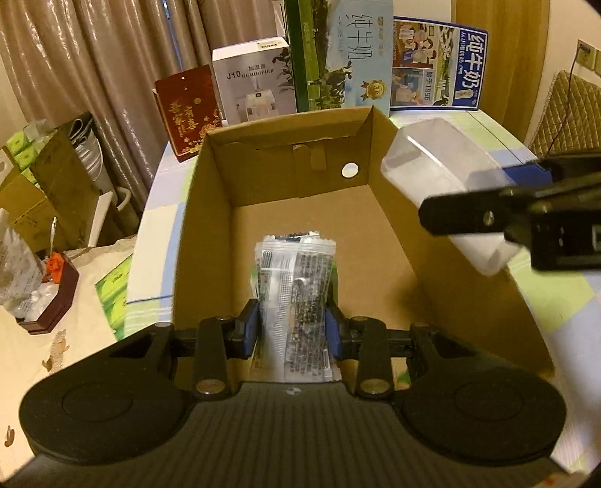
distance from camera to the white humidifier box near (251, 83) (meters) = 0.435
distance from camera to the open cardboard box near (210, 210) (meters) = 0.286
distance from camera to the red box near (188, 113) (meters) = 0.452
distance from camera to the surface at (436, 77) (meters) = 0.506
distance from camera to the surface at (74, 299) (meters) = 0.649
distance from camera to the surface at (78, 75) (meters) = 0.898
